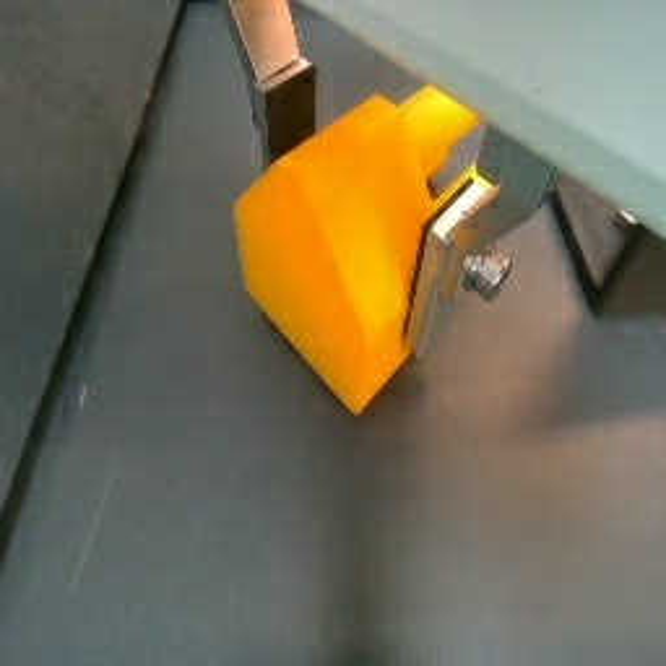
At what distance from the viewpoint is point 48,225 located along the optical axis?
0.539 feet

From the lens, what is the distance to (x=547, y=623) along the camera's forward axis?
115mm

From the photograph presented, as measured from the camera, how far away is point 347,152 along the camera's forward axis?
4.73 inches

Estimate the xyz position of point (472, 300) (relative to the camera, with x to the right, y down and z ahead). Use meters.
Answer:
(0.060, -0.011, 0.166)

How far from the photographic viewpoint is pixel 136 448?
143 mm

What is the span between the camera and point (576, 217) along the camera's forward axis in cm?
17.5

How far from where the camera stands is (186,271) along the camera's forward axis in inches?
7.05

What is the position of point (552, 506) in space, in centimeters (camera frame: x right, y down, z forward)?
(7.3, 4.1, 12.9)

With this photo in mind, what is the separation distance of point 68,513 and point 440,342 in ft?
0.456

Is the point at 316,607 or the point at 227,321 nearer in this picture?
the point at 316,607

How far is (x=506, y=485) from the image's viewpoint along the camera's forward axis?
0.435 feet

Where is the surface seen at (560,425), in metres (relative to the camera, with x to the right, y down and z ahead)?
(0.082, 0.023, 0.141)

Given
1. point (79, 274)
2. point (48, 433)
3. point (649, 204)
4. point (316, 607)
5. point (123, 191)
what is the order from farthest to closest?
1. point (123, 191)
2. point (79, 274)
3. point (48, 433)
4. point (316, 607)
5. point (649, 204)

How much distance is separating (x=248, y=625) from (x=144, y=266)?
12.2 centimetres

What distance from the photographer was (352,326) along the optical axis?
123 millimetres

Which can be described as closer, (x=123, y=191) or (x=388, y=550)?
(x=388, y=550)

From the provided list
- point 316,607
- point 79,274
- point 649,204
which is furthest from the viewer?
point 79,274

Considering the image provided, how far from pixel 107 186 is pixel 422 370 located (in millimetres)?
158

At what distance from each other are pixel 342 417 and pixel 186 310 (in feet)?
0.244

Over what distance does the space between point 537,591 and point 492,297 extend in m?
0.067

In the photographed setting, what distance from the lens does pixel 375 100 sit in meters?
0.132

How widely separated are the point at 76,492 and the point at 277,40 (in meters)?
0.135

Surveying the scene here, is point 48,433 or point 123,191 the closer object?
point 48,433
